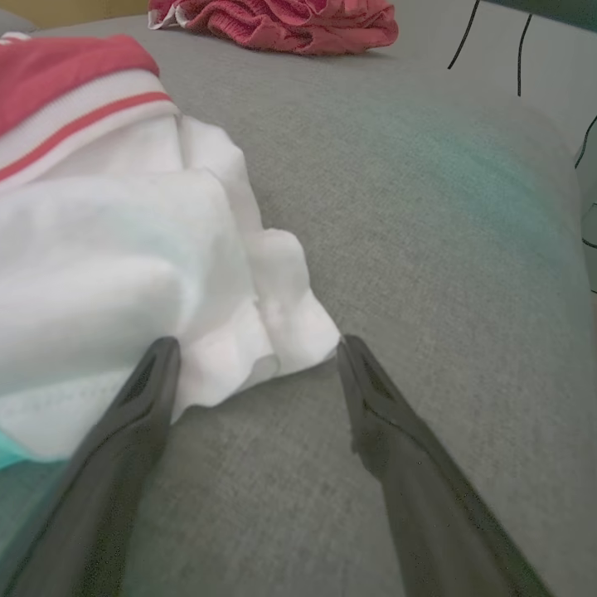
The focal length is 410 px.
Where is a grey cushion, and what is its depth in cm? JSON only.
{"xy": [412, 171], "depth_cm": 20.1}
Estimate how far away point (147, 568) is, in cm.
7.5
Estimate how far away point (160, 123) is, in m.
0.122
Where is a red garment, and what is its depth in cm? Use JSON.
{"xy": [287, 26], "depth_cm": 29.3}
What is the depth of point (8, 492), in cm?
7.7
